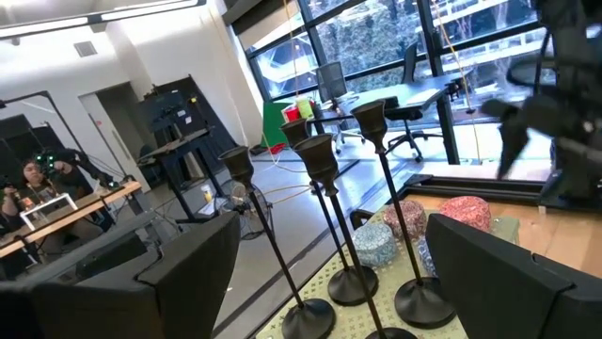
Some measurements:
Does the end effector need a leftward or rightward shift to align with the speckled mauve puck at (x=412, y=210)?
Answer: Pretty sure it's right.
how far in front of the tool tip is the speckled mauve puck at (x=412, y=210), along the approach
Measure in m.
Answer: About 0.317m along the axis.
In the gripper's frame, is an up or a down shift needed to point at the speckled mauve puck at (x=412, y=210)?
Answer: Move the gripper down.
